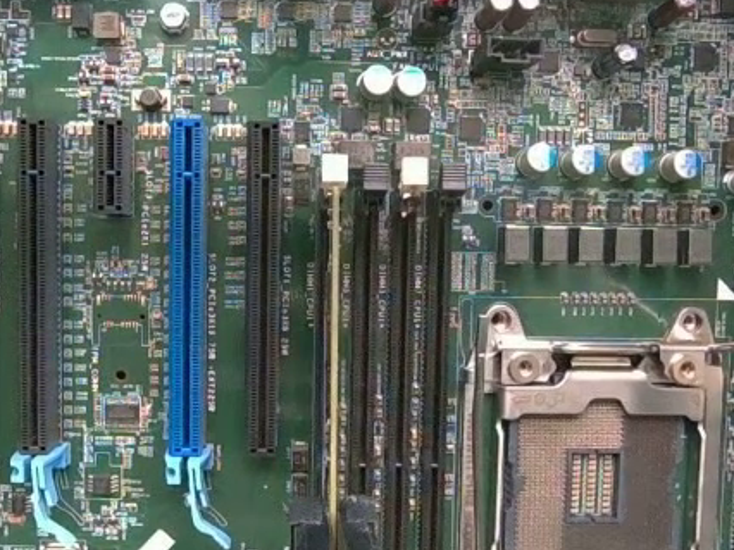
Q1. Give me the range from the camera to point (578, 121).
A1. About 20.0 centimetres

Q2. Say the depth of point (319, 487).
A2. About 19.2 centimetres

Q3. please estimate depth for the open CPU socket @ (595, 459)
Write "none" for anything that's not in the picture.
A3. About 20.1 centimetres

